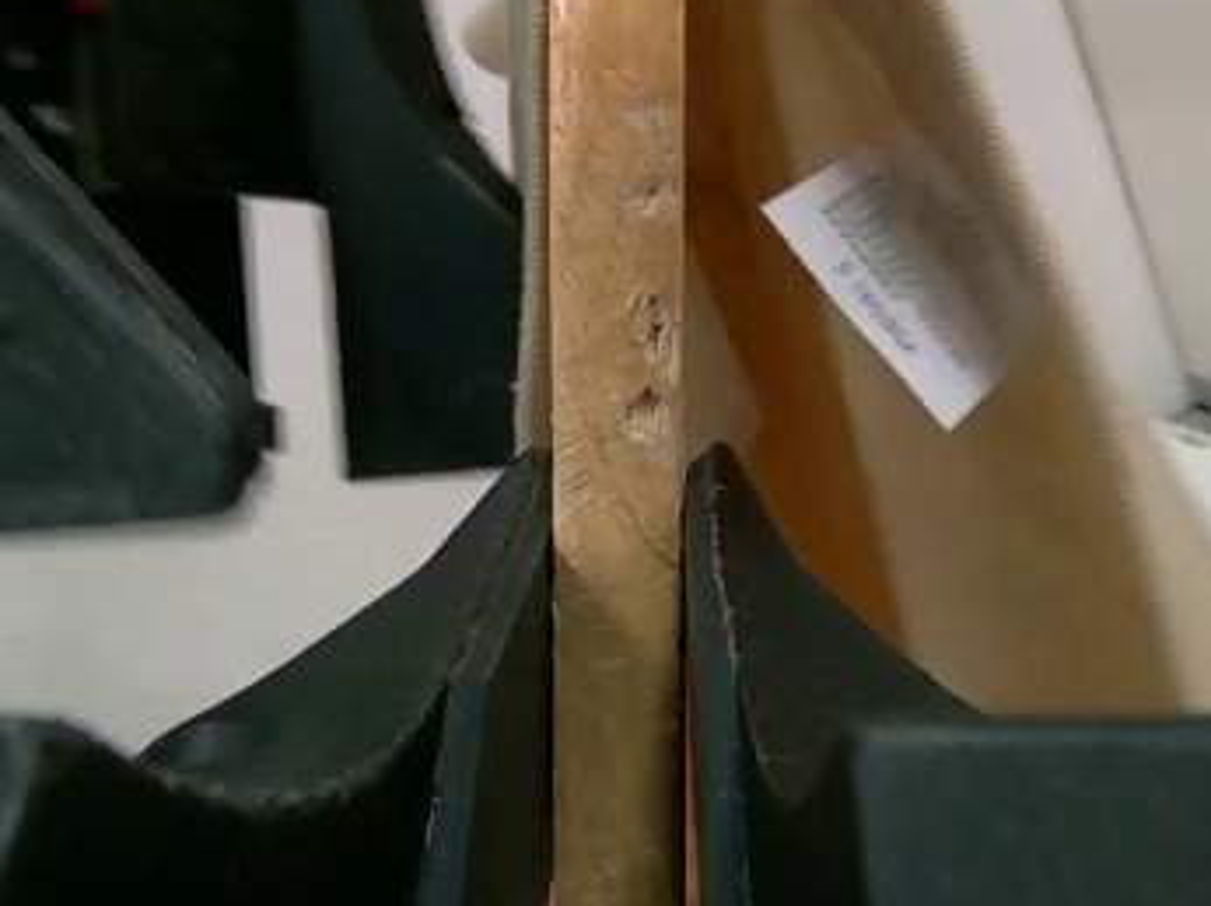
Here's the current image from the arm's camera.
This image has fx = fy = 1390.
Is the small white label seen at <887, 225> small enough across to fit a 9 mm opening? no
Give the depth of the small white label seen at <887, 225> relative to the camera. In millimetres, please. It's roughly 164 mm from the lens.
